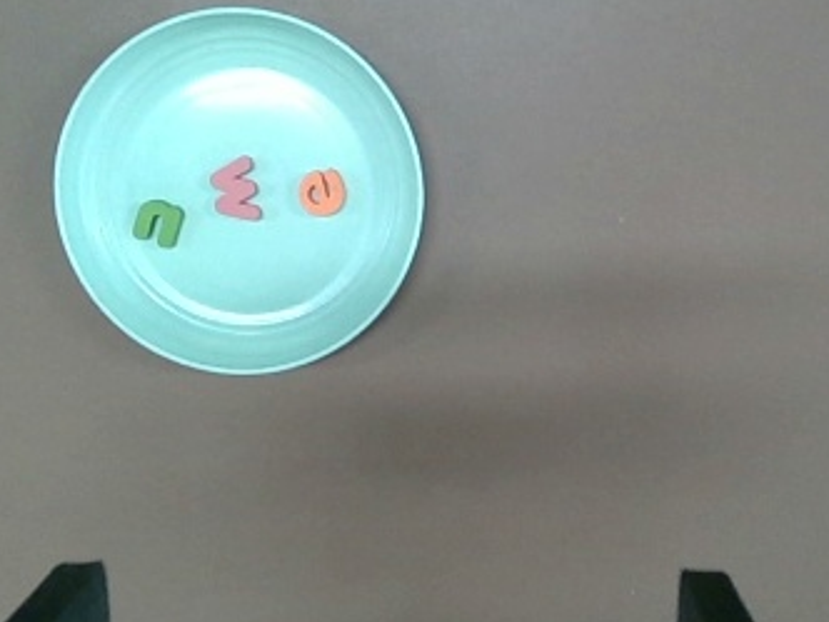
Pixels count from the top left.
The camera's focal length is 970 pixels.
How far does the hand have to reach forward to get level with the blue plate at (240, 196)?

0.383 m

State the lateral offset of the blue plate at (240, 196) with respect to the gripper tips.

0.111 m left

